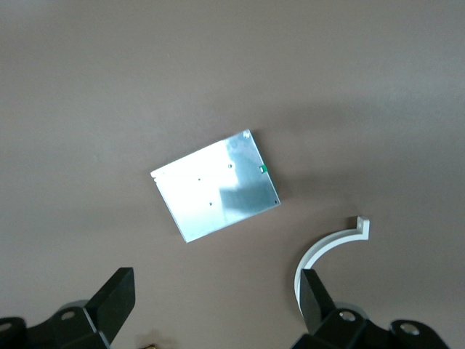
Prompt: 24 cm of clearance, enough for the silver metal plate?
Response: yes

Prompt: How far does the silver metal plate lie from the point of view of this shot? Round it.
Response: 34 cm

